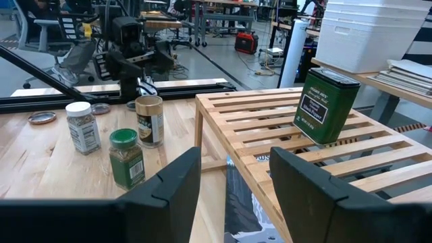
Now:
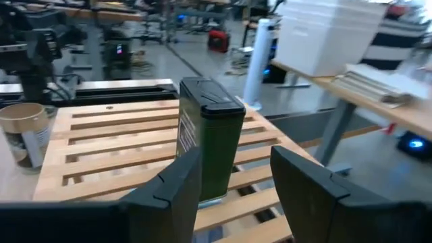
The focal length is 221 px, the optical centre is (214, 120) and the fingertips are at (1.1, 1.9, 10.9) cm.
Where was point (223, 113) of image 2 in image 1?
[349, 85]
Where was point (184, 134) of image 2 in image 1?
[309, 104]
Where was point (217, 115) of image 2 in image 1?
[347, 88]
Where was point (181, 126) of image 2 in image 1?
[304, 99]
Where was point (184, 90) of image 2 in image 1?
[315, 74]
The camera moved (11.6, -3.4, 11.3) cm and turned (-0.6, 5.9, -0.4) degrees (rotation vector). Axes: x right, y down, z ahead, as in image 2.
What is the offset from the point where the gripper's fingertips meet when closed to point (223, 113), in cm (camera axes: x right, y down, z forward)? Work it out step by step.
Same point in image 1: (349, 85)
Lens distortion: small
With the camera's turn undone = (349, 85) rotated by (0.6, -5.9, 0.4) degrees = (320, 85)
Disparity in x = 320 - 223 = 97 px
Pixels from centre = 320 - 214 = 106 px
Depth = (focal length * move right - pixels from centre * move ahead) / disparity = (221 * 11.6 - 106 * 11.3) / 97 = (2563.6 - 1197.8) / 97 = 1365.8 / 97 = 14.1 cm
Right of the camera = (x - centre x) * depth / focal length = (223 - 214) * 14.1 / 221 = 0.6 cm
Down from the camera = (y - centre y) * depth / focal length = (113 - 120) * 14.1 / 221 = -0.4 cm
From the fingertips = (right, down, depth) - fingertips = (0.6, -0.4, 14.1) - (1.1, 1.9, 10.9) = (-0.5, -2.3, 3.2) cm
If I closed now, would that point be between the fingertips? no
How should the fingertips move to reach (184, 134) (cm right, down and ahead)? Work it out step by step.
Same point in image 1: (309, 104)
Lens distortion: small
With the camera's turn undone = (309, 104) rotated by (0.6, -5.9, 0.4) degrees = (283, 103)
Disparity in x = 283 - 184 = 99 px
Pixels from centre = 283 - 214 = 69 px
Depth = (focal length * move right - pixels from centre * move ahead) / disparity = (221 * 11.6 - 69 * 11.3) / 99 = (2563.6 - 779.7) / 99 = 1783.9 / 99 = 18.0 cm
Right of the camera = (x - centre x) * depth / focal length = (184 - 214) * 18.0 / 221 = -2.4 cm
Down from the camera = (y - centre y) * depth / focal length = (134 - 120) * 18.0 / 221 = 1.1 cm
From the fingertips = (right, down, depth) - fingertips = (-2.4, 1.1, 18.0) - (1.1, 1.9, 10.9) = (-3.5, -0.8, 7.1) cm
If I closed now, would that point be between the fingertips? no
